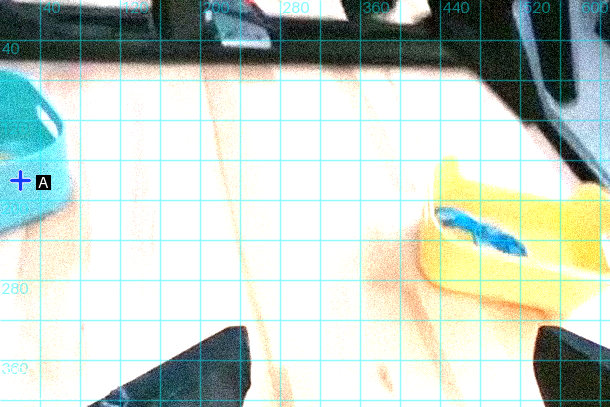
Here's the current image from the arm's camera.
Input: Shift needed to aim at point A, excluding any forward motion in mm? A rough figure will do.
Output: 221 left, 0 up
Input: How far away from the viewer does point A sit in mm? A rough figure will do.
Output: 303
